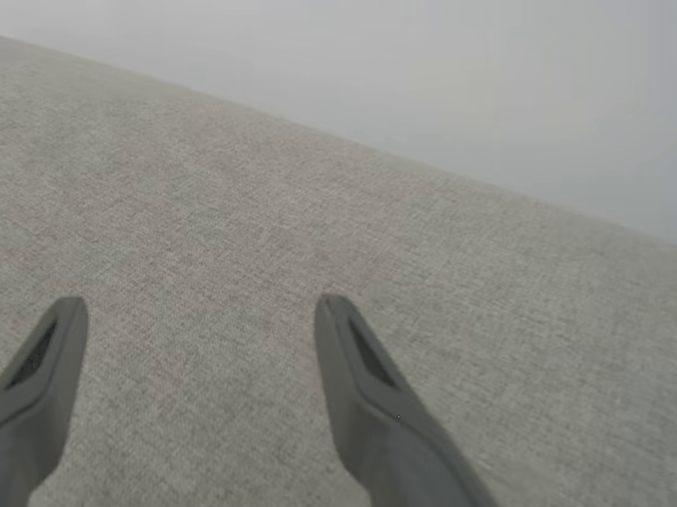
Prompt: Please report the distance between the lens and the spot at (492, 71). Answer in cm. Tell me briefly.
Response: Along the camera's viewing axis, the spot at (492, 71) is 35.1 centimeters out.

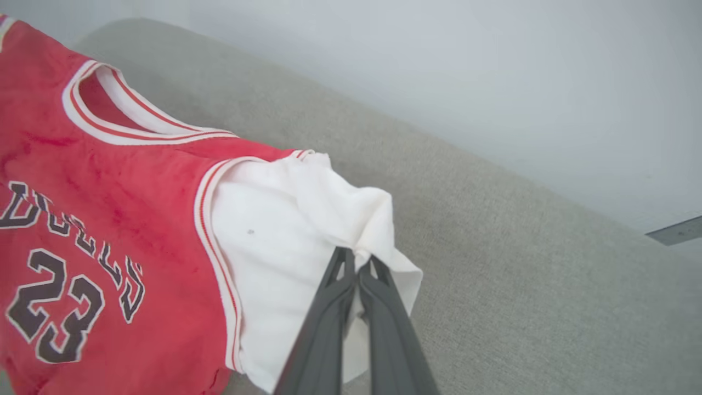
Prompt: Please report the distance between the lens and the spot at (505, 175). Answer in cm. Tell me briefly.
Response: Along the camera's viewing axis, the spot at (505, 175) is 31.5 centimeters out.

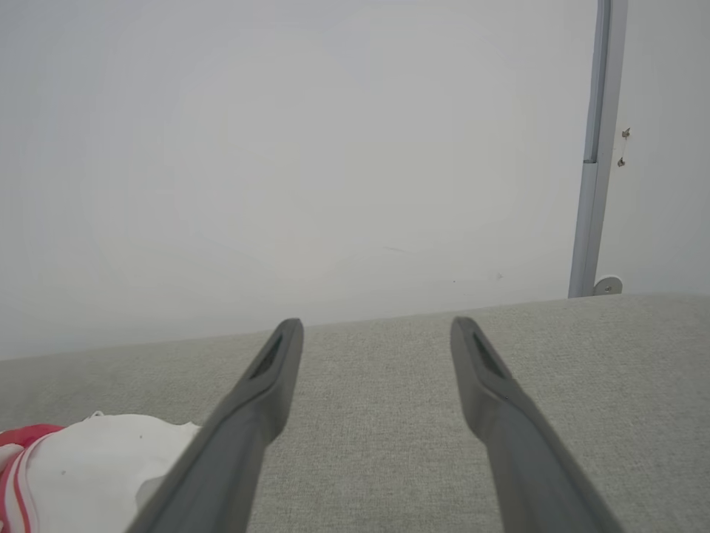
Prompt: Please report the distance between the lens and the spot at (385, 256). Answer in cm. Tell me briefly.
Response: Along the camera's viewing axis, the spot at (385, 256) is 50.8 centimeters out.

